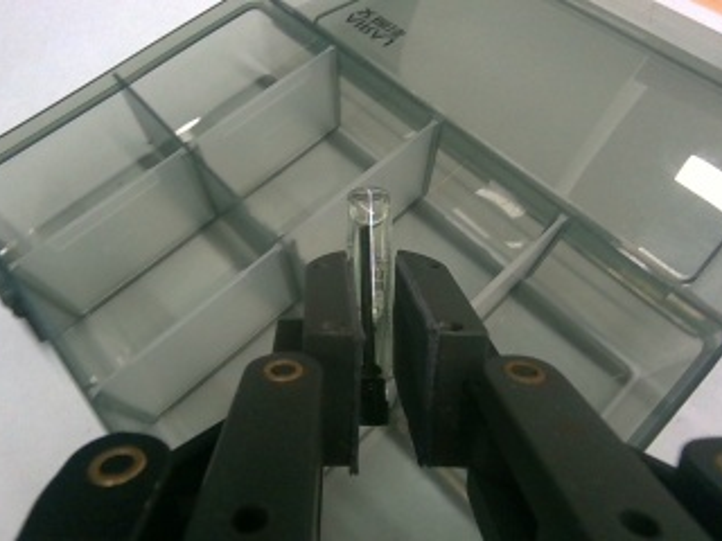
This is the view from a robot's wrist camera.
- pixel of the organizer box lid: x=639, y=170
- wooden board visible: No
